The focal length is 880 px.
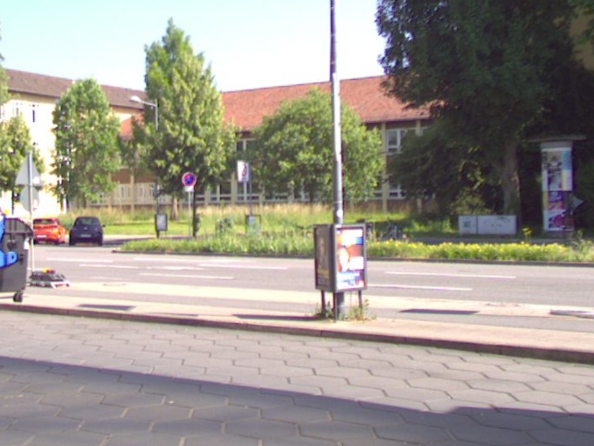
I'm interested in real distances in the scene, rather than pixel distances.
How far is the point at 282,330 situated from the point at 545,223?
37.5 metres

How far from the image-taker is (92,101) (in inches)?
2786

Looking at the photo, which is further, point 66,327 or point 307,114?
point 307,114

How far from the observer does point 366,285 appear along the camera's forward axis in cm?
1282

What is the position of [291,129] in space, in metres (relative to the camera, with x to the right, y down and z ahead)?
(-0.50, -6.09, 59.40)

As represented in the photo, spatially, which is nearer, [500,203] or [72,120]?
[500,203]

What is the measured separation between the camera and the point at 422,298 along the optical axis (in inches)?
669

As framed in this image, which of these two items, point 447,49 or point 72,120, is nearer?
point 447,49

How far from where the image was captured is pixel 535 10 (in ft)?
131

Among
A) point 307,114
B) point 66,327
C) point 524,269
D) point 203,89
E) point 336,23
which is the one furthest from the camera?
point 307,114

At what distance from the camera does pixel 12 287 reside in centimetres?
1370

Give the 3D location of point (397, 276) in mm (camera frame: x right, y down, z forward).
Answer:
(2444, 1315, 23087)

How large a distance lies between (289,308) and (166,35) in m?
51.0

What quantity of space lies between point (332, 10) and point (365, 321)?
4.48 metres

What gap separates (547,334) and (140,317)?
5100 mm

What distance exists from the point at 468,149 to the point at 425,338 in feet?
127

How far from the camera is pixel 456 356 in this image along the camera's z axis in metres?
9.19

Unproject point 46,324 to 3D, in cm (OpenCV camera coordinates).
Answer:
(-333, 133, 1132)

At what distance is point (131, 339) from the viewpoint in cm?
1003

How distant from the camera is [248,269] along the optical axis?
25643 millimetres

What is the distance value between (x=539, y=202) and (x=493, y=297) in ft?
98.0

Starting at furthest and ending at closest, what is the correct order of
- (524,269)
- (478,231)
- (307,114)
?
(307,114) → (478,231) → (524,269)

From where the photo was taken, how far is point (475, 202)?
46.3 m
